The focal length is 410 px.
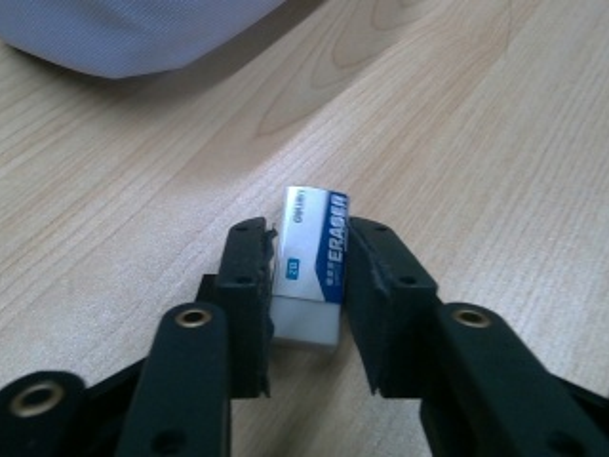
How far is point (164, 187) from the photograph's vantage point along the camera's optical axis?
12.5cm

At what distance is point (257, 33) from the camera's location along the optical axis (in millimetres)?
165

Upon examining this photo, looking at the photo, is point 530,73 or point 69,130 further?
point 530,73

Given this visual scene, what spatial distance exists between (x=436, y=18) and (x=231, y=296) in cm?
16.5

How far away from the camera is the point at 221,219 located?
0.122 m

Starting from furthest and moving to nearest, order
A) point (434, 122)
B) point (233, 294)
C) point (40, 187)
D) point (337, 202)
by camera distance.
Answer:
point (434, 122) > point (40, 187) > point (337, 202) > point (233, 294)

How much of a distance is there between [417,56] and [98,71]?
4.68 inches

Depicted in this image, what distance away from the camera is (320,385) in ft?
0.337

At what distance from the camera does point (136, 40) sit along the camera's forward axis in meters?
0.111

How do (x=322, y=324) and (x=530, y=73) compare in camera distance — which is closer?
(x=322, y=324)

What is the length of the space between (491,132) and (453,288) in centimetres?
6.4

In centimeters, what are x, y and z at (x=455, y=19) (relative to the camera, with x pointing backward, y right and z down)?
(-18.2, 6.4, -8.9)

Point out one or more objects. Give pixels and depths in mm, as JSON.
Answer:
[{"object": "small white eraser", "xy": [313, 261], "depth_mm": 93}]

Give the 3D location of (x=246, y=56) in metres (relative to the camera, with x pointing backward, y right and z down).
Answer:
(-0.158, -0.023, -0.067)

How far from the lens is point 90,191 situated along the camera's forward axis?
0.400 feet

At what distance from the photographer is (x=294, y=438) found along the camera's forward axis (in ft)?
0.315

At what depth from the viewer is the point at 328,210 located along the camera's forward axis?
3.89 inches

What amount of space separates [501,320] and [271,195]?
0.076m
